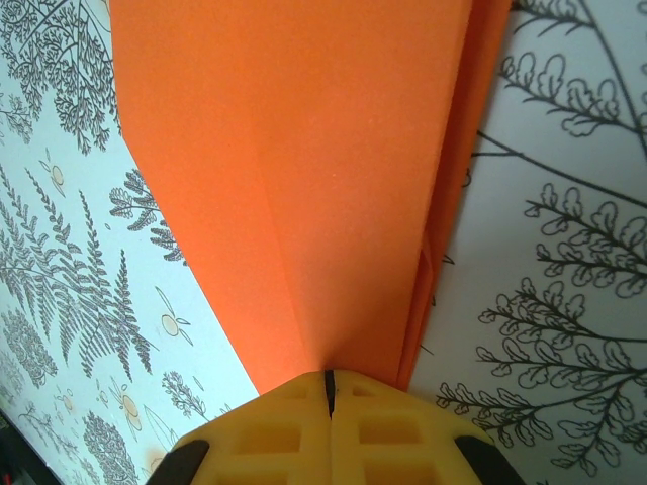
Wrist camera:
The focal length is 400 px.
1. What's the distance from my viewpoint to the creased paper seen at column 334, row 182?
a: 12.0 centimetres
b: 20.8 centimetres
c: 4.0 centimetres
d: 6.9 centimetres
d
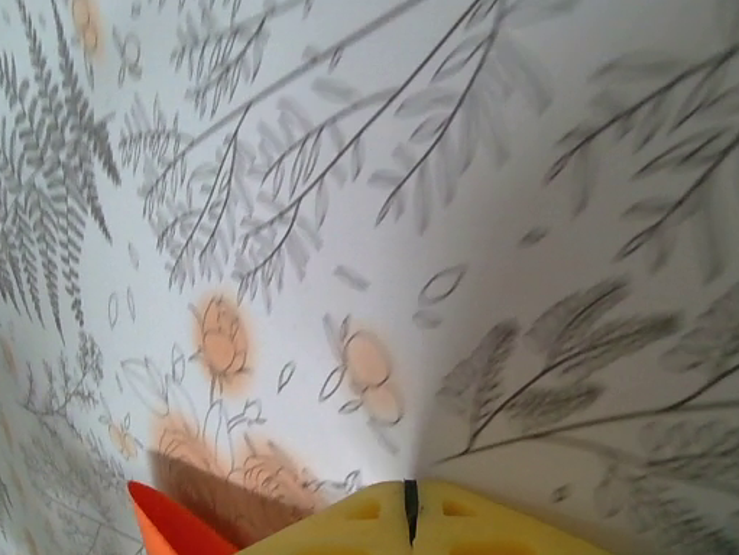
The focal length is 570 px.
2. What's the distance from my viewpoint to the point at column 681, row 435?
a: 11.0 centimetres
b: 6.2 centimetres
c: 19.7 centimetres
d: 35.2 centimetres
b
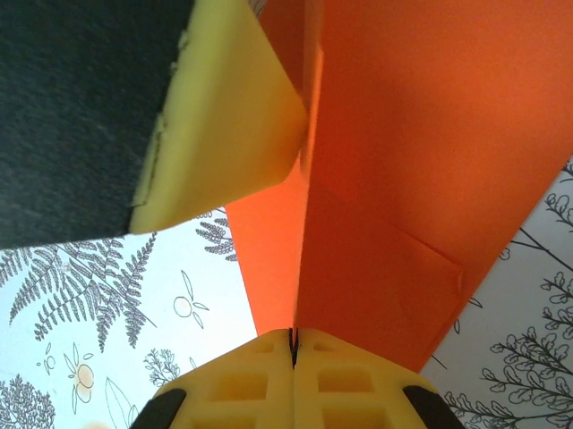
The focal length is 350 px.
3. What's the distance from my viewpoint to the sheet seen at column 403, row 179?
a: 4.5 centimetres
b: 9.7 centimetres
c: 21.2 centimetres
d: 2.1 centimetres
b
